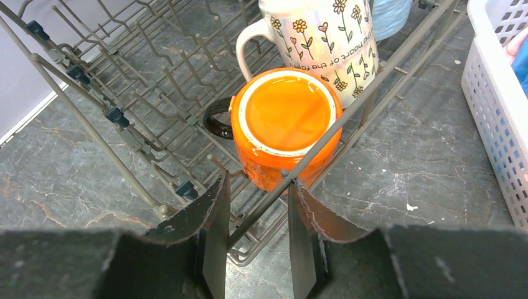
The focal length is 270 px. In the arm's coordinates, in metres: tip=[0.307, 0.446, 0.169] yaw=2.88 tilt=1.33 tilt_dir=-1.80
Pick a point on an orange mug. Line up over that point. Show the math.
Orange mug: at (284, 107)
Going straight down, the gripper lands at: (281, 227)
Gap right in the image ≈ 0.015 m
Gap up in the image ≈ 0.065 m
Image right, in the arm's axes = (cos(yaw), sin(yaw)) = (cos(2.88), sin(2.88)) = (-0.966, 0.259)
Image up, in the arm's axes = (-sin(yaw), cos(yaw)) = (-0.259, -0.966)
Move = gap right * image right + gap up * image up = 0.015 * (-0.966, 0.259) + 0.065 * (-0.259, -0.966) = (-0.031, -0.059) m
Goal = tip + move = (0.307, 0.446) + (-0.031, -0.059) = (0.276, 0.387) m
Length of the move = sqrt((-0.031)^2 + (-0.059)^2) = 0.067 m
Already lined up (within 0.02 m)? 0.067 >= 0.02, so no
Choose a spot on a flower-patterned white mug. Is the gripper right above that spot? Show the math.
Flower-patterned white mug: at (319, 31)
Going straight down, the gripper lands at: (281, 227)
Gap right in the image ≈ 0.045 m
Gap up in the image ≈ 0.130 m
Image right, in the arm's axes = (cos(yaw), sin(yaw)) = (cos(2.88), sin(2.88)) = (-0.966, 0.259)
Image up, in the arm's axes = (-sin(yaw), cos(yaw)) = (-0.259, -0.966)
Move = gap right * image right + gap up * image up = 0.045 * (-0.966, 0.259) + 0.130 * (-0.259, -0.966) = (-0.077, -0.114) m
Goal = tip + move = (0.307, 0.446) + (-0.077, -0.114) = (0.230, 0.332) m
Length of the move = sqrt((-0.077)^2 + (-0.114)^2) = 0.138 m
Lined up (within 0.02 m)? 0.138 >= 0.02, so no
